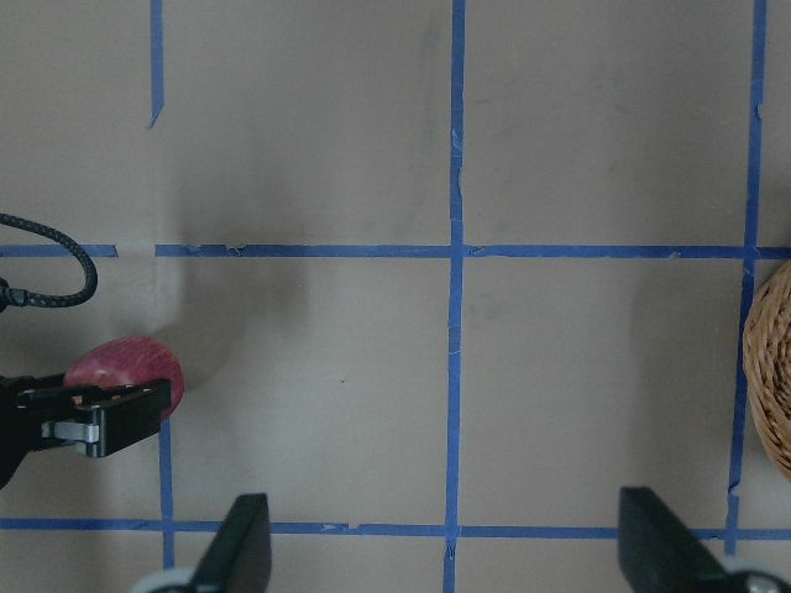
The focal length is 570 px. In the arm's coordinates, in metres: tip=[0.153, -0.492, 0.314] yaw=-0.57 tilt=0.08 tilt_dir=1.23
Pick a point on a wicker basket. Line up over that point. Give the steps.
Wicker basket: pixel (768, 328)
Spot straight below the gripper: (423, 358)
Error right in the picture ≈ 0.240 m
Error up in the picture ≈ 0.026 m
Picture right, in the arm's axes = (cos(yaw), sin(yaw)) = (cos(-0.57), sin(-0.57)) = (0.842, -0.540)
Picture up, in the arm's axes = (-sin(yaw), cos(yaw)) = (0.540, 0.842)
Move = error right · picture right + error up · picture up = 0.240 · (0.842, -0.540) + 0.026 · (0.540, 0.842) = (0.216, -0.108) m
Goal = tip + move = (0.153, -0.492) + (0.216, -0.108) = (0.369, -0.600) m
Length of the move = √(0.216² + (-0.108)²) = 0.241 m
Lined up to begin with (within 0.02 m)? 0.241 ≥ 0.02, so no
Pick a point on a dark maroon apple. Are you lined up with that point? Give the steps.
Dark maroon apple: pixel (136, 358)
Spot straight below the gripper: (423, 358)
Error right in the picture ≈ -0.207 m
Error up in the picture ≈ 0.013 m
Picture right, in the arm's axes = (cos(yaw), sin(yaw)) = (cos(-0.57), sin(-0.57)) = (0.842, -0.540)
Picture up, in the arm's axes = (-sin(yaw), cos(yaw)) = (0.540, 0.842)
Move = error right · picture right + error up · picture up = -0.207 · (0.842, -0.540) + 0.013 · (0.540, 0.842) = (-0.167, 0.123) m
Goal = tip + move = (0.153, -0.492) + (-0.167, 0.123) = (-0.014, -0.369) m
Length of the move = √((-0.167)² + 0.123²) = 0.207 m
Lined up (within 0.02 m)? 0.207 ≥ 0.02, so no
